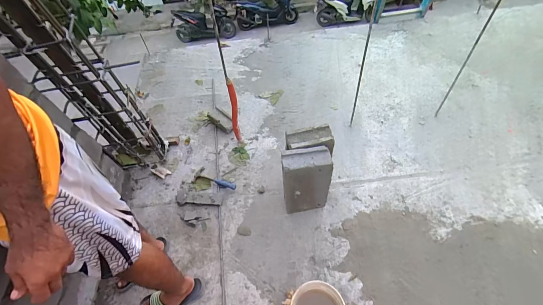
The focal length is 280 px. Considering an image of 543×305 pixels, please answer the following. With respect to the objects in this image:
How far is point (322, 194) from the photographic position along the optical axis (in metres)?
1.321

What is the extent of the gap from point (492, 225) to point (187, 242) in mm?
1453

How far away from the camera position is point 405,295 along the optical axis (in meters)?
1.177

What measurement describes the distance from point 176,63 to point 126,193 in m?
1.202

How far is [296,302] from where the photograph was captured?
108.3cm

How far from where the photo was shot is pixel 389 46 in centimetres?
223.7

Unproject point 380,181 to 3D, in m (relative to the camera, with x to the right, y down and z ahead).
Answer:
(0.584, 0.157, 1.513)

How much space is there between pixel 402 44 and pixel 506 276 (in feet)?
5.750

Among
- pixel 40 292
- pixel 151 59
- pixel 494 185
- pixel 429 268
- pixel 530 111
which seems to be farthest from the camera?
pixel 151 59

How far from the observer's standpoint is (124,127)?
1.555m

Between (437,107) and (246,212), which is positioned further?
(437,107)

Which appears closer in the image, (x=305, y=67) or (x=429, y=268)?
(x=429, y=268)

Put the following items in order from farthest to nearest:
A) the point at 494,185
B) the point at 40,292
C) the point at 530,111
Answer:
the point at 530,111 → the point at 494,185 → the point at 40,292

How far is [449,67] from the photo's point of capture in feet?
6.620

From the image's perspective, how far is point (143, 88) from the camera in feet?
7.087

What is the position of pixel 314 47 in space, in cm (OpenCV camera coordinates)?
(34.8, -85.3, 229.4)

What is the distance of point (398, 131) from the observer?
1.704 metres

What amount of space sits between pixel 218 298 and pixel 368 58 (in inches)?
74.79

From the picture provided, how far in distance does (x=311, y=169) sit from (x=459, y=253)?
0.779m

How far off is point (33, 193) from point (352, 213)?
125.7 cm

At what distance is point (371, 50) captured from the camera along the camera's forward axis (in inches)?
86.88

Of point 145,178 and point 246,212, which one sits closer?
point 246,212

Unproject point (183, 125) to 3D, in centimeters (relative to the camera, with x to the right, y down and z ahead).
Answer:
(-58.4, -18.0, 186.4)
